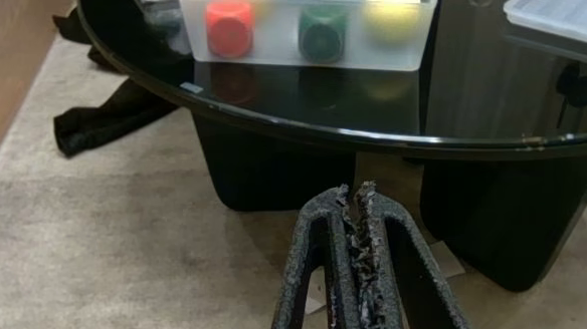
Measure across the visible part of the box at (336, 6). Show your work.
Actual size ~ 24.9 cm
Edge pixels: (180, 0), (435, 10)
Size in the image = sqrt((435 - 180)**2 + (10 - 0)**2) = 255 px
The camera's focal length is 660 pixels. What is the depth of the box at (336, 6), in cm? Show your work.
Depth = focal length * actual size / size in the image = 660 * 24.9 / 255 = 64.4 cm
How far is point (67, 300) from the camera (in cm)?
100.7
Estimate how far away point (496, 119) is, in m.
0.604
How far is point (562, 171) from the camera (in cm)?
81.7
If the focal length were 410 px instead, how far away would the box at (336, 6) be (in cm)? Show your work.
Depth = focal length * actual size / size in the image = 410 * 24.9 / 255 = 40.0 cm
